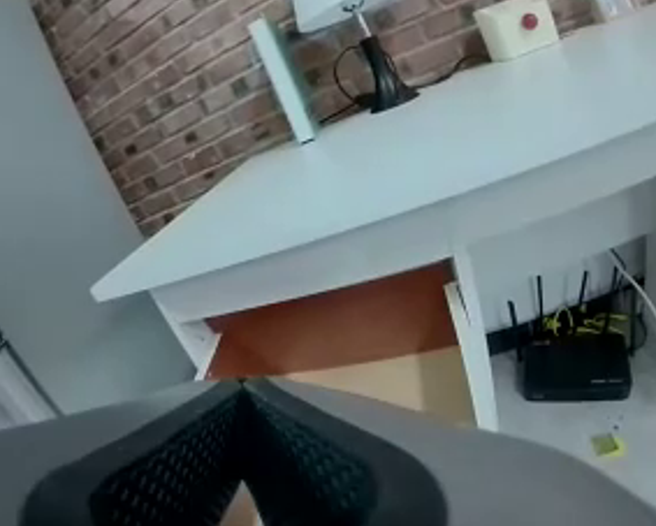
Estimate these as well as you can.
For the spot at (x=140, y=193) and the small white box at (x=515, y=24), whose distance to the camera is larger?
It's the spot at (x=140, y=193).

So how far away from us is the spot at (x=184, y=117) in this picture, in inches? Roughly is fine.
I'd say 28 inches.

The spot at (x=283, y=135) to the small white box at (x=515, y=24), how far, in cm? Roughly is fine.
About 50 centimetres apart.

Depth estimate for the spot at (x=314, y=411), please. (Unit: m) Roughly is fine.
About 0.09 metres from the camera.

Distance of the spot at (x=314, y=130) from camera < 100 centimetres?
yes

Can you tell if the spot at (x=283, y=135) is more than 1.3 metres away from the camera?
no

